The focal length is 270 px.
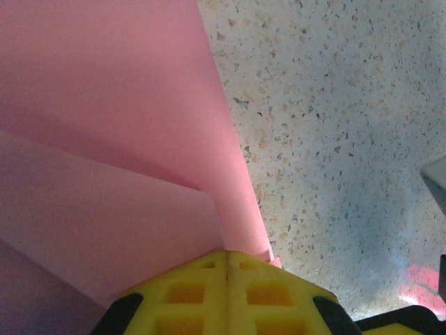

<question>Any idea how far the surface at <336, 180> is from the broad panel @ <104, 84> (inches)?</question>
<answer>4.2</answer>
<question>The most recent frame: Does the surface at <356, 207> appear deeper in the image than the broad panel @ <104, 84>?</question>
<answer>yes</answer>
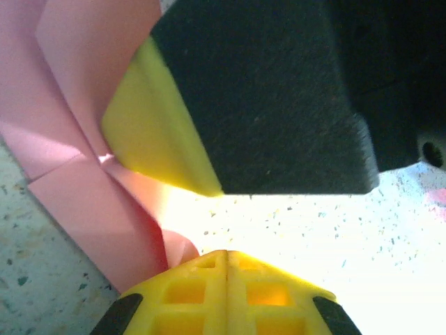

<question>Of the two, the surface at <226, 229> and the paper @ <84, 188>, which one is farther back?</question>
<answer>surface at <226, 229></answer>
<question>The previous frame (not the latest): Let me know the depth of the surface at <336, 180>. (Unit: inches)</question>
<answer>5.1</answer>
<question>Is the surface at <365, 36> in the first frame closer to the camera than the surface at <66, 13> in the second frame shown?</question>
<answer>no</answer>
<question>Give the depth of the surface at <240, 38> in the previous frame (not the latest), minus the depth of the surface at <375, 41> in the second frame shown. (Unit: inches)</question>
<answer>1.6</answer>
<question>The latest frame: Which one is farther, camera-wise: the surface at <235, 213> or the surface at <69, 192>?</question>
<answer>surface at <235, 213></answer>
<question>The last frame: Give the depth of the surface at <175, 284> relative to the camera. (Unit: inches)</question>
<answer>2.8</answer>
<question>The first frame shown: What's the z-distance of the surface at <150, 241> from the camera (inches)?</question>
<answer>3.0</answer>
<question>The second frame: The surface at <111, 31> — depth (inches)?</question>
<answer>3.5</answer>
